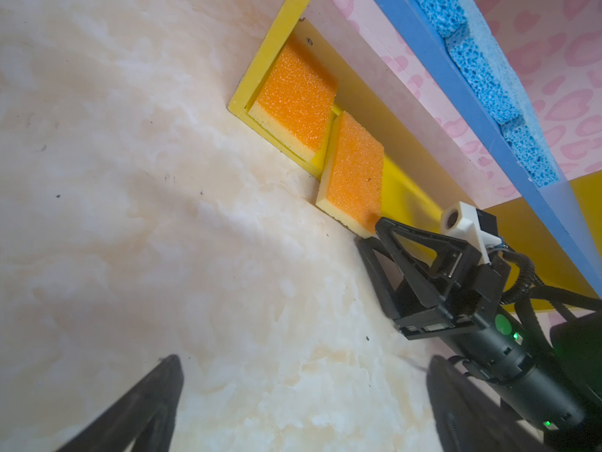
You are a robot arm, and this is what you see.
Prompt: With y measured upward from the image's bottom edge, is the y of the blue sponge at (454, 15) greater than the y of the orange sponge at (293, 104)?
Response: yes

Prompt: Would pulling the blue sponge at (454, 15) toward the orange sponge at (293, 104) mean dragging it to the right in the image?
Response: no

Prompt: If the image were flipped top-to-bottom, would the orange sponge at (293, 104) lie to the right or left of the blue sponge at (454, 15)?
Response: left

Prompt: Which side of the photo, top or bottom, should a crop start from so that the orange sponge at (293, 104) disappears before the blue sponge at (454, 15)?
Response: bottom

